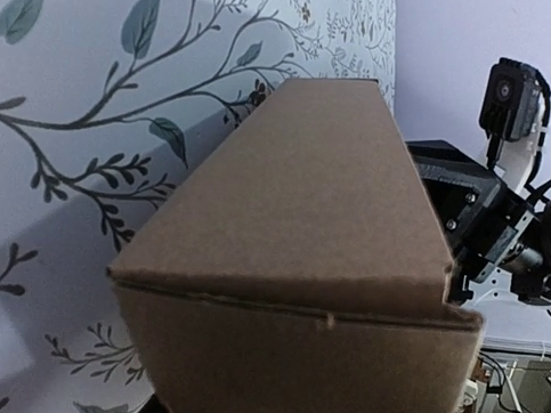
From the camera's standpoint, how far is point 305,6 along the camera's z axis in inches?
9.28

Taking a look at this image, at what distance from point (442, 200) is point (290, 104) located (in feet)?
0.470

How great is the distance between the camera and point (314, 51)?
0.860 ft

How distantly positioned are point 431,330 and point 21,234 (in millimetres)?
96

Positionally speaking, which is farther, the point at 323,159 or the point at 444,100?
the point at 444,100

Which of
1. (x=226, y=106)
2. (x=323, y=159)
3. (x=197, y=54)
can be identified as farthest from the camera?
(x=226, y=106)

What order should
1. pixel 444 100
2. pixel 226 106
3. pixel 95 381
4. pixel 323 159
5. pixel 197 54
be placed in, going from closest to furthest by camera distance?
pixel 323 159
pixel 95 381
pixel 197 54
pixel 226 106
pixel 444 100

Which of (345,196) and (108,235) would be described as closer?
(345,196)

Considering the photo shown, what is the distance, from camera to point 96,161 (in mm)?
109

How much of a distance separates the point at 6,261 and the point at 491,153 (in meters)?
0.274

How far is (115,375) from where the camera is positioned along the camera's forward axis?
12.3 centimetres

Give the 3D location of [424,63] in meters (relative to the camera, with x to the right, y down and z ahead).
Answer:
(0.275, -0.262, 0.647)

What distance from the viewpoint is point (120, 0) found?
104 mm

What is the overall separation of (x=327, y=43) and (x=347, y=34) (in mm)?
65

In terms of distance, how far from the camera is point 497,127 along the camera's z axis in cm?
22.4

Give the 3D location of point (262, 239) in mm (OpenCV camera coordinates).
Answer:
(-2, 5, 56)

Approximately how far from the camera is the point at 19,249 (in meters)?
0.087

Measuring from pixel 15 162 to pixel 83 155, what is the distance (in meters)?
0.023

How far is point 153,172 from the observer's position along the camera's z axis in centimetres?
13.3

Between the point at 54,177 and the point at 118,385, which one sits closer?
the point at 54,177

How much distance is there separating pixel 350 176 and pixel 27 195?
0.081 meters

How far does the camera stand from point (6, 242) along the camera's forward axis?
83 millimetres

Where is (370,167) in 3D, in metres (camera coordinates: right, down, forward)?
(0.020, -0.008, 0.079)
